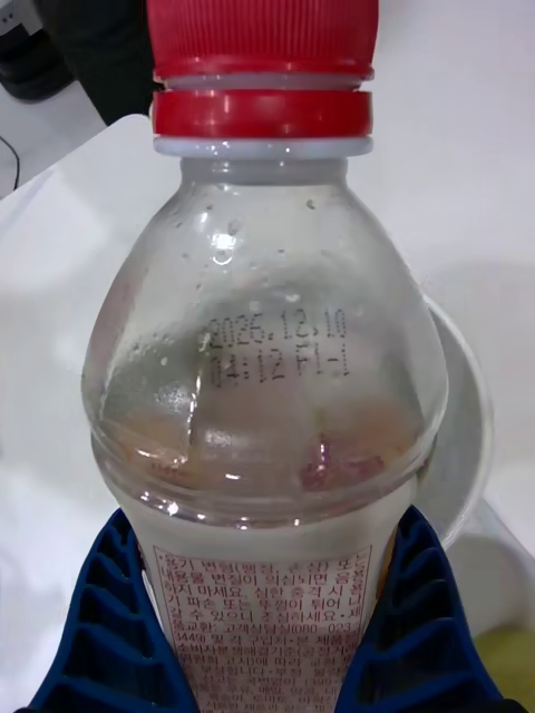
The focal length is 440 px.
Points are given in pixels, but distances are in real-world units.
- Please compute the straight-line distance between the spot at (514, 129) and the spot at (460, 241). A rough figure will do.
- 18 cm
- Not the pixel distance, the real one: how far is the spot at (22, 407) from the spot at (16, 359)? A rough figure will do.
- 7 cm
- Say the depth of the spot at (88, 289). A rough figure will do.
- 59 cm
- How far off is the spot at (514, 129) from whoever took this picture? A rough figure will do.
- 56 cm
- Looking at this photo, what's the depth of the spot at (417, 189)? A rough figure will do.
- 56 cm
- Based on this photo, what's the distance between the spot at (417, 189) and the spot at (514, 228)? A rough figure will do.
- 13 cm
